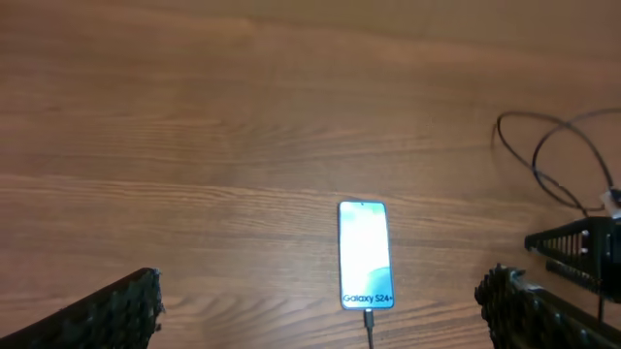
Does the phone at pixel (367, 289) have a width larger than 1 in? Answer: yes
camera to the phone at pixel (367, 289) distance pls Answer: Roughly 44.6 cm from the viewpoint.
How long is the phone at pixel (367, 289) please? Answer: Roughly 15.7 cm.
